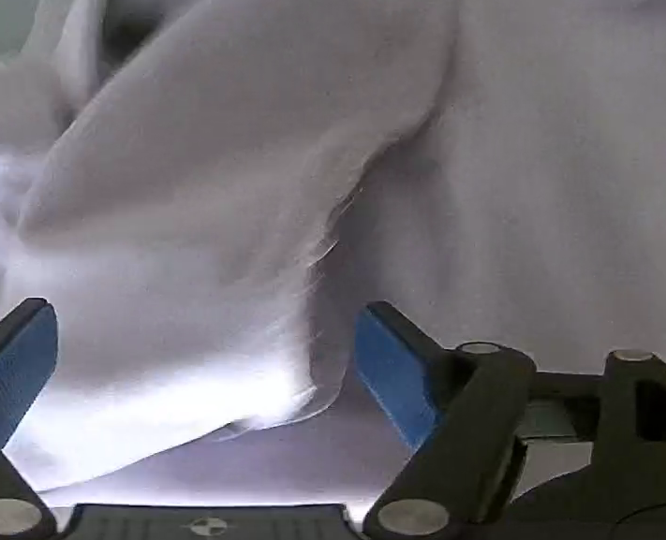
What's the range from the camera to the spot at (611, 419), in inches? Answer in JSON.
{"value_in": 3.3}

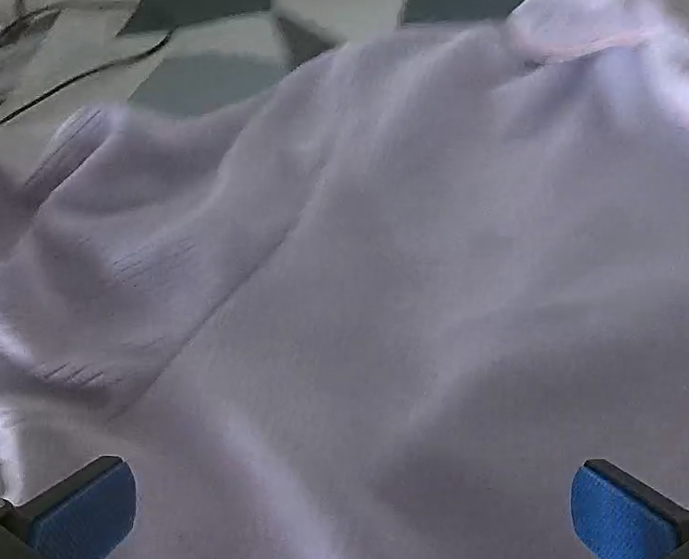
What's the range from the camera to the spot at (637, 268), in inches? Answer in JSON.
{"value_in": 8.0}

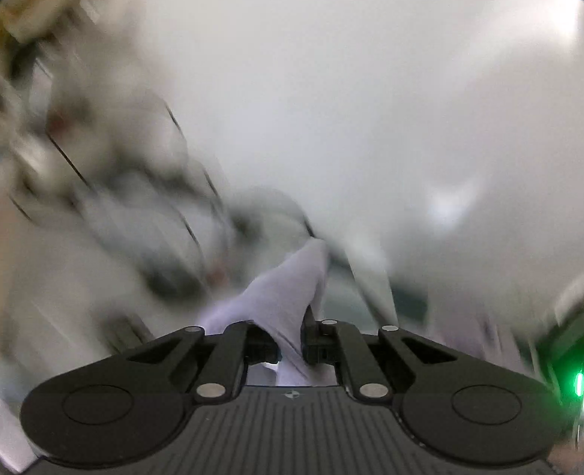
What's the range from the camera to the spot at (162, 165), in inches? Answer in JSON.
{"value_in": 18.6}

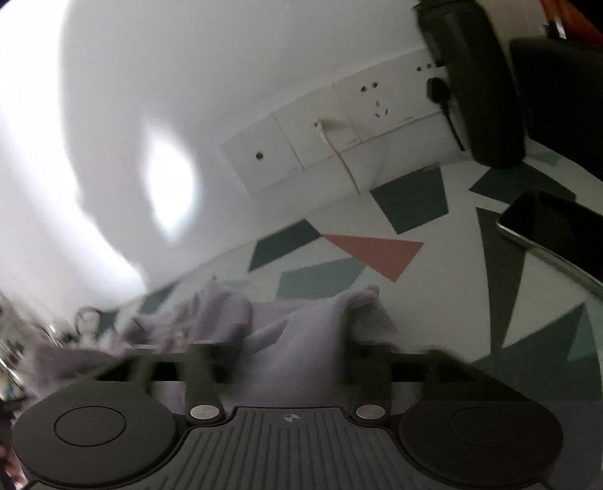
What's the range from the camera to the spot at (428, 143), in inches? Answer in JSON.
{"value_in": 12.8}

